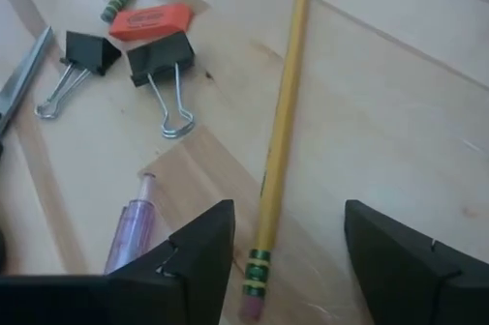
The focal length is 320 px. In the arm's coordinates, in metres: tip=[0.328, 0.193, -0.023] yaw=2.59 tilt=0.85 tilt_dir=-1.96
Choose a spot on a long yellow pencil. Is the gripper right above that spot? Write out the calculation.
Long yellow pencil: pixel (279, 147)
Going straight down, the gripper lands at: (293, 215)
Error right in the image ~ -0.004 m
Error up in the image ~ 0.028 m
Image right, in the arm's axes = (cos(yaw), sin(yaw)) = (cos(2.59), sin(2.59)) = (-0.852, 0.524)
Image up, in the arm's axes = (-sin(yaw), cos(yaw)) = (-0.524, -0.852)
Move = error right * image right + error up * image up = -0.004 * (-0.852, 0.524) + 0.028 * (-0.524, -0.852) = (-0.011, -0.026) m
Goal = tip + move = (0.328, 0.193) + (-0.011, -0.026) = (0.317, 0.167) m
Length of the move = sqrt((-0.011)**2 + (-0.026)**2) = 0.028 m
Lined up (within 0.02 m)? 0.028 >= 0.02, so no
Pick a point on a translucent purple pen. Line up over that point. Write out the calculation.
Translucent purple pen: pixel (135, 230)
Going straight down, the gripper lands at: (293, 215)
Error right in the image ~ -0.058 m
Error up in the image ~ -0.004 m
Image right, in the arm's axes = (cos(yaw), sin(yaw)) = (cos(2.59), sin(2.59)) = (-0.852, 0.524)
Image up, in the arm's axes = (-sin(yaw), cos(yaw)) = (-0.524, -0.852)
Move = error right * image right + error up * image up = -0.058 * (-0.852, 0.524) + (-0.004) * (-0.524, -0.852) = (0.052, -0.027) m
Goal = tip + move = (0.328, 0.193) + (0.052, -0.027) = (0.380, 0.166) m
Length of the move = sqrt(0.052**2 + (-0.027)**2) = 0.059 m
Already lined up (within 0.02 m)? 0.059 >= 0.02, so no
